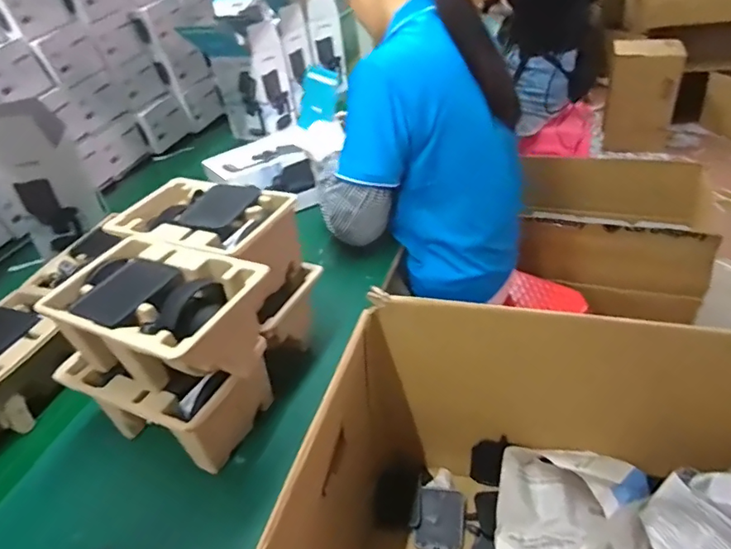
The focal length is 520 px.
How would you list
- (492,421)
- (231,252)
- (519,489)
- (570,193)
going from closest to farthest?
(231,252), (519,489), (492,421), (570,193)

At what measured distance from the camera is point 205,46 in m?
1.328

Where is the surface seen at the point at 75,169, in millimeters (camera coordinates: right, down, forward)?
(-556, -201, 998)

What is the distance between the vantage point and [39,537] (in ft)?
1.939

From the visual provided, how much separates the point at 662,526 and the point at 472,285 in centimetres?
46.9

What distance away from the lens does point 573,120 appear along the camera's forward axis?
5.794 ft

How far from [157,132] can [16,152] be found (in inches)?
20.97

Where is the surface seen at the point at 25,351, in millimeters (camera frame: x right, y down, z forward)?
(-456, 104, 698)

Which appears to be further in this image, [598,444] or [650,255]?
[650,255]

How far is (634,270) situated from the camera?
1256 millimetres

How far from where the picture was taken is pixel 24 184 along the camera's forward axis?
959mm

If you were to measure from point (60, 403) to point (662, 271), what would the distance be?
1249 millimetres

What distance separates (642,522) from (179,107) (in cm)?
145.6

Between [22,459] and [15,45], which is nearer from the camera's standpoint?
[22,459]

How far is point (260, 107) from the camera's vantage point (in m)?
1.368

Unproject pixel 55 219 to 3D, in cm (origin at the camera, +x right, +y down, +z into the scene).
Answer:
(-60.0, -10.6, 100.8)

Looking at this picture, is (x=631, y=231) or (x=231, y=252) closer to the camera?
(x=231, y=252)

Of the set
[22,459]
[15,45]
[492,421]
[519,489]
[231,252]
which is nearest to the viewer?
[231,252]

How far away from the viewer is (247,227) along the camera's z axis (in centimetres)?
65.2

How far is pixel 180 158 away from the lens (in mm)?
1474

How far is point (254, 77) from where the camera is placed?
1.328m

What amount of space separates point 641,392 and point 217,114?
136.1 centimetres

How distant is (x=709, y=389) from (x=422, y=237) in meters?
0.492
